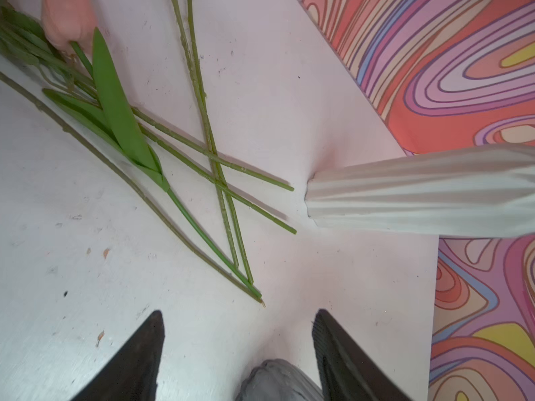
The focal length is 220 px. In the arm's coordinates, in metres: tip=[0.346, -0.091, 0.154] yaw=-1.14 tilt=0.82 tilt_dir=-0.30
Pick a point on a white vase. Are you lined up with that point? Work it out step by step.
White vase: pixel (483, 191)
Where the gripper would land if it went straight down: (148, 271)
Offset right in the picture ≈ 0.213 m
Offset up in the picture ≈ 0.064 m
Picture right, in the arm's axes = (cos(yaw), sin(yaw)) = (cos(-1.14), sin(-1.14)) = (0.418, -0.909)
Picture up, in the arm's axes = (-sin(yaw), cos(yaw)) = (0.909, 0.418)
Move = offset right * picture right + offset up * picture up = 0.213 * (0.418, -0.909) + 0.064 * (0.909, 0.418) = (0.147, -0.167) m
New position = tip + move = (0.346, -0.091) + (0.147, -0.167) = (0.493, -0.258) m
Length of the move = sqrt(0.147^2 + (-0.167)^2) = 0.222 m
Lined up (within 0.02 m)? 0.222 >= 0.02, so no
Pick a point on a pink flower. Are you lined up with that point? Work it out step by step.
Pink flower: pixel (68, 20)
Where the gripper would land if it went straight down: (148, 271)
Offset right in the picture ≈ -0.068 m
Offset up in the picture ≈ 0.173 m
Picture right, in the arm's axes = (cos(yaw), sin(yaw)) = (cos(-1.14), sin(-1.14)) = (0.418, -0.909)
Picture up, in the arm's axes = (-sin(yaw), cos(yaw)) = (0.909, 0.418)
Move = offset right * picture right + offset up * picture up = -0.068 * (0.418, -0.909) + 0.173 * (0.909, 0.418) = (0.129, 0.134) m
New position = tip + move = (0.346, -0.091) + (0.129, 0.134) = (0.475, 0.043) m
Length of the move = sqrt(0.129^2 + 0.134^2) = 0.186 m
Lined up (within 0.02 m)? 0.186 >= 0.02, so no
